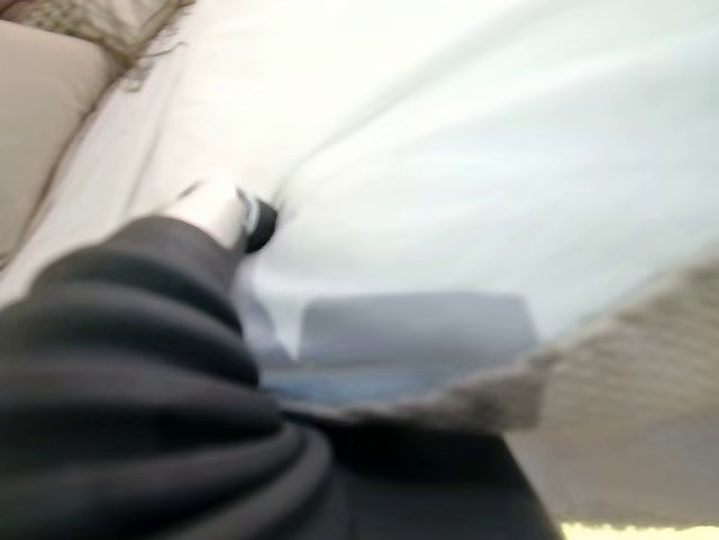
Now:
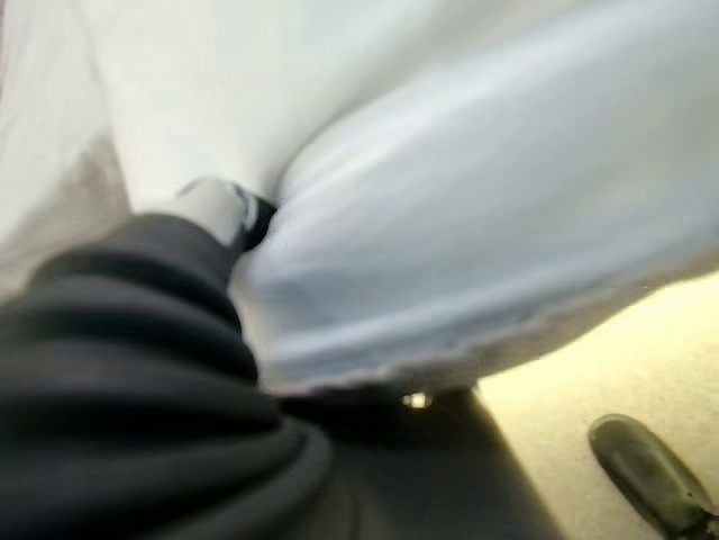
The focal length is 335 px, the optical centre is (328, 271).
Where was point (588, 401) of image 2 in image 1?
out of view
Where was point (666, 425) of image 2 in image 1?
out of view
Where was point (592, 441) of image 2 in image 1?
out of view
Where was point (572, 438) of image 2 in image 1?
out of view
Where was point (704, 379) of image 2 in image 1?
out of view
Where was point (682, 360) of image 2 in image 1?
out of view
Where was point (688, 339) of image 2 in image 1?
out of view
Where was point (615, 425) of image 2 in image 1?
out of view
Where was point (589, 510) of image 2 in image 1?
out of view
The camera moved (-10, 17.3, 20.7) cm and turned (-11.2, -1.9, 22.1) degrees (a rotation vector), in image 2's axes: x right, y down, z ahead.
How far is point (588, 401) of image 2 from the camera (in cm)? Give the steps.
In image 1: out of view, so can't triangulate
Depth: about 36.7 cm
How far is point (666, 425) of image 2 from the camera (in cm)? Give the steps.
In image 1: out of view, so can't triangulate
Depth: about 33.4 cm
